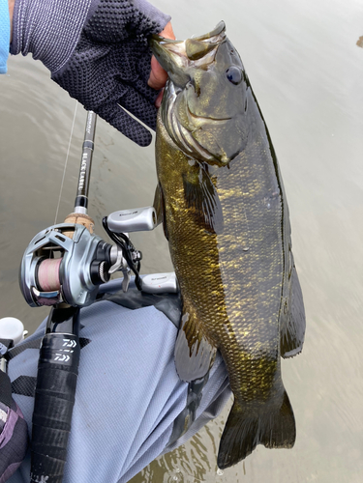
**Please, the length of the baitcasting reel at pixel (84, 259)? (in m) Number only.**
0.108

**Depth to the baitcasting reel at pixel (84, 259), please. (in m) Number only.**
0.341

